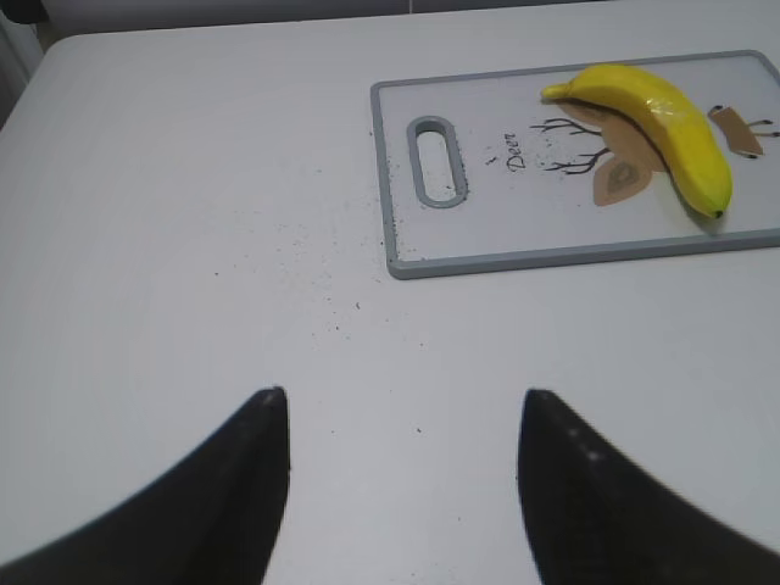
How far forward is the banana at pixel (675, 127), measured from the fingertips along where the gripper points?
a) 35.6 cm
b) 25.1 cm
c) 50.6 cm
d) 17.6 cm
a

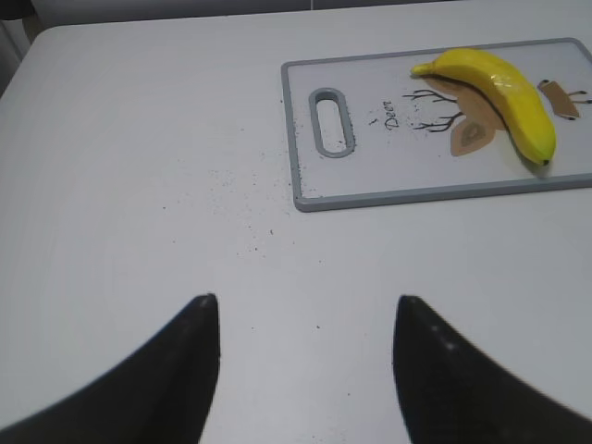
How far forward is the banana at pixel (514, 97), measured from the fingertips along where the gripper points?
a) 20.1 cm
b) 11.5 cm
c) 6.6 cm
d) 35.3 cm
d

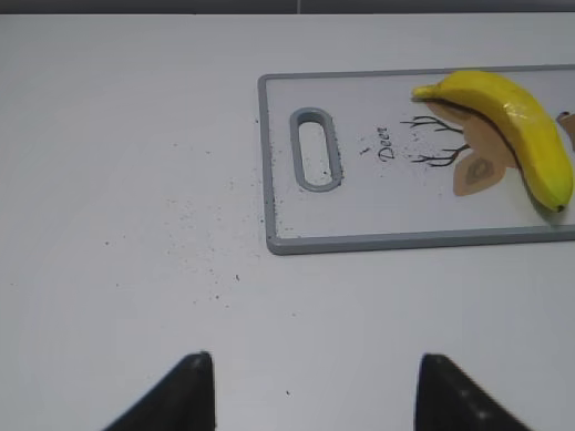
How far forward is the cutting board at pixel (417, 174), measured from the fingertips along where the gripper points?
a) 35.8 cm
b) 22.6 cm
a

